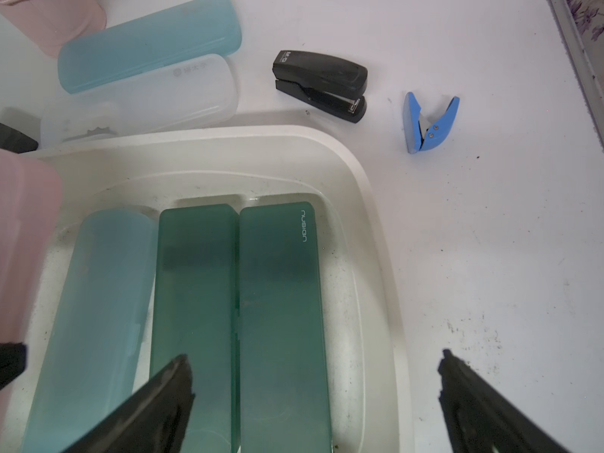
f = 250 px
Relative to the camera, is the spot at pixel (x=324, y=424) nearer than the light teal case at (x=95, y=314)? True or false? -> true
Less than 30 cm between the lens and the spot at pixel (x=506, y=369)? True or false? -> true
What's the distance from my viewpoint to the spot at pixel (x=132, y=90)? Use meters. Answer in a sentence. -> The spot at pixel (x=132, y=90) appears at a camera distance of 0.302 m.
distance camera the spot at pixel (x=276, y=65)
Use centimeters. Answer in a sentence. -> The spot at pixel (x=276, y=65) sits 27.0 cm from the camera.
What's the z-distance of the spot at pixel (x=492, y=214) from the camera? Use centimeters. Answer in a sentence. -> From where the picture was taken, the spot at pixel (x=492, y=214) is about 24.4 cm away.
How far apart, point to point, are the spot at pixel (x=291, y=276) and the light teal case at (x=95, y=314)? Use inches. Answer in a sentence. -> The distance of the spot at pixel (x=291, y=276) from the light teal case at (x=95, y=314) is about 7.2 in.
